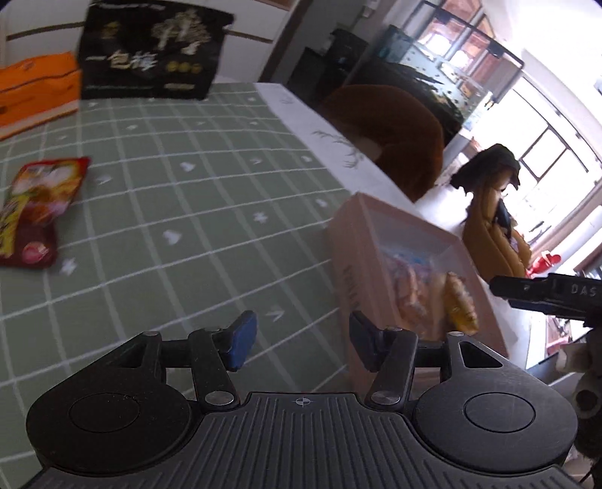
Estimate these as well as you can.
- the black gift box at (151, 53) distance from lens: 29.4 cm
- camera depth of pixel (145, 272): 19.8 cm
- depth to the pink box at (352, 271): 27.1 cm
- pixel (520, 117) camera range: 280.9 cm
- pixel (157, 324) z distance from camera: 18.1 cm
- pixel (306, 120) camera depth: 51.6 cm
